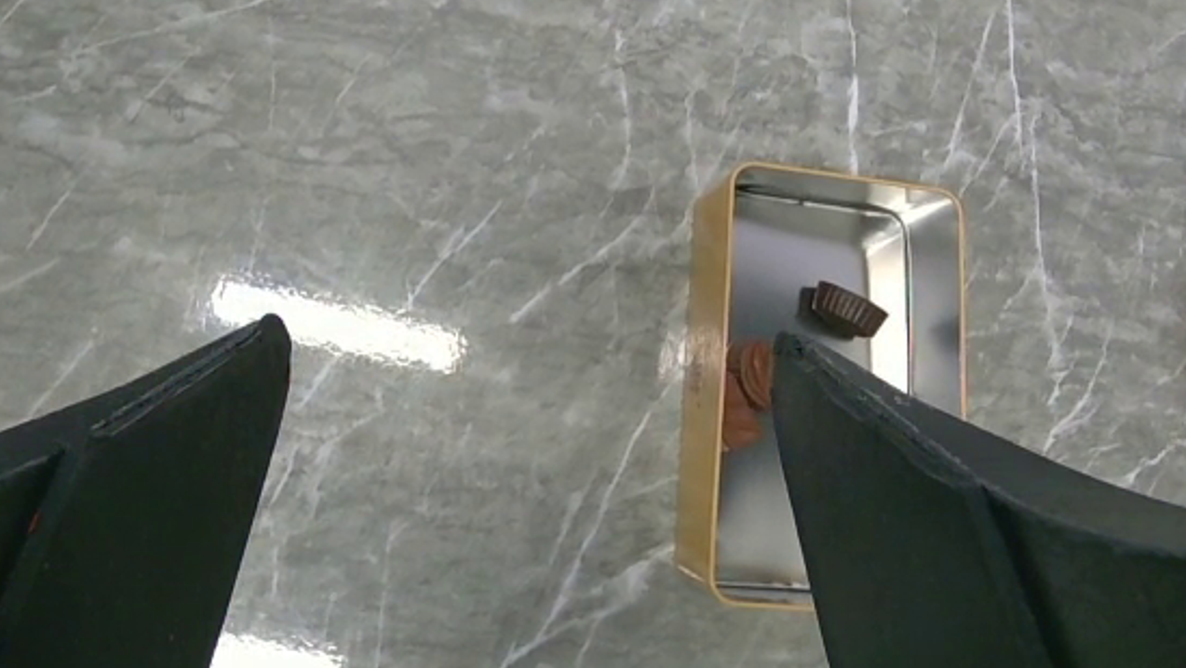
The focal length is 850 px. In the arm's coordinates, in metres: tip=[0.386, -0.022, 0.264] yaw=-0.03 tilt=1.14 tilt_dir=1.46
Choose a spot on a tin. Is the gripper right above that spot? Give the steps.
Tin: at (716, 370)
Going straight down, the gripper lands at: (450, 414)
Error right in the image ≈ 0.113 m
Error up in the image ≈ 0.019 m
Image right, in the arm's axes = (cos(yaw), sin(yaw)) = (cos(-0.03), sin(-0.03)) = (1.000, -0.030)
Image up, in the arm's axes = (-sin(yaw), cos(yaw)) = (0.030, 1.000)
Move = error right × image right + error up × image up = 0.113 × (1.000, -0.030) + 0.019 × (0.030, 1.000) = (0.114, 0.016) m
Goal = tip + move = (0.386, -0.022) + (0.114, 0.016) = (0.500, -0.006) m
Length of the move = √(0.114² + 0.016²) = 0.115 m
Lined up (within 0.02 m)? 0.115 ≥ 0.02, so no
